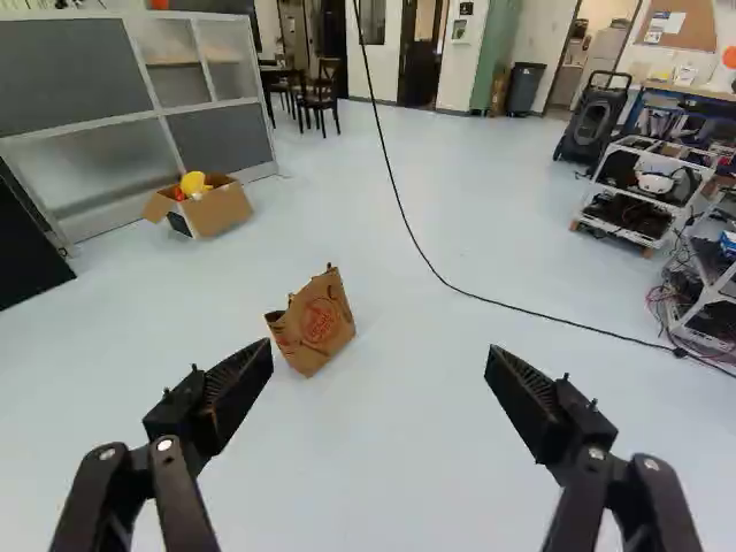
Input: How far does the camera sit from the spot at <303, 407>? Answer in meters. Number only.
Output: 1.078
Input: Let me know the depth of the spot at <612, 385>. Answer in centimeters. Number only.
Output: 114.6
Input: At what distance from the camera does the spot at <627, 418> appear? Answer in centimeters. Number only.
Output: 104.1
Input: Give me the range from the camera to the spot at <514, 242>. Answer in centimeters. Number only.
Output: 203.2
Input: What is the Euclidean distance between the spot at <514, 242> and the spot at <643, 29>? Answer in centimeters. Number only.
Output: 565.0
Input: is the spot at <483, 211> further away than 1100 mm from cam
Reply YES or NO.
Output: YES
